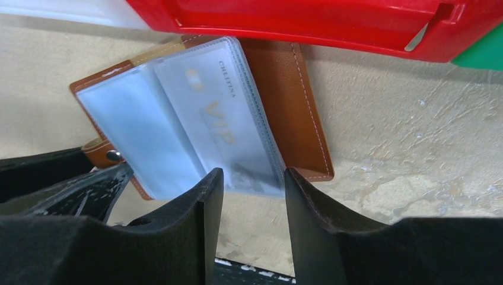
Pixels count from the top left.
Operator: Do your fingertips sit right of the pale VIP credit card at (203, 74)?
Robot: Yes.
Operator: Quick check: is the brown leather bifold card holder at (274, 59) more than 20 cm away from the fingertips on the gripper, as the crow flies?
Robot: No.
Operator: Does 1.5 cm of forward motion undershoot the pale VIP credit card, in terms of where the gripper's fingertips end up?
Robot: Yes.
